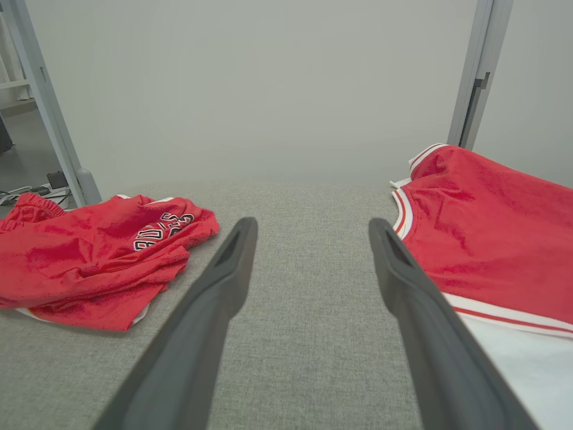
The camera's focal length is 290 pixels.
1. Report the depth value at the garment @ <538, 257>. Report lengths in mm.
I'd say 248 mm.
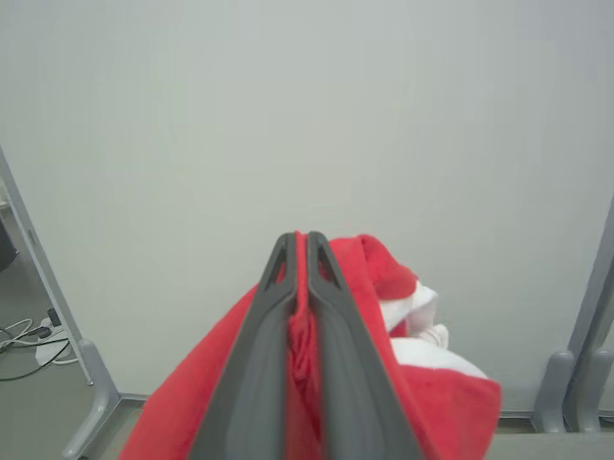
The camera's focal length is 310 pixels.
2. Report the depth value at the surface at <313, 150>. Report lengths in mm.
I'd say 456 mm.
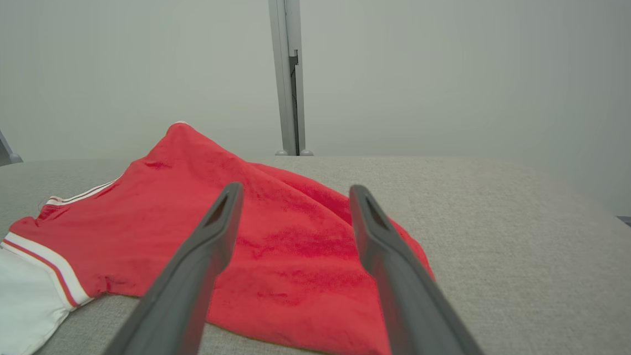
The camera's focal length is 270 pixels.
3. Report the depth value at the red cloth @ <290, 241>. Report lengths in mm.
I'd say 253 mm.
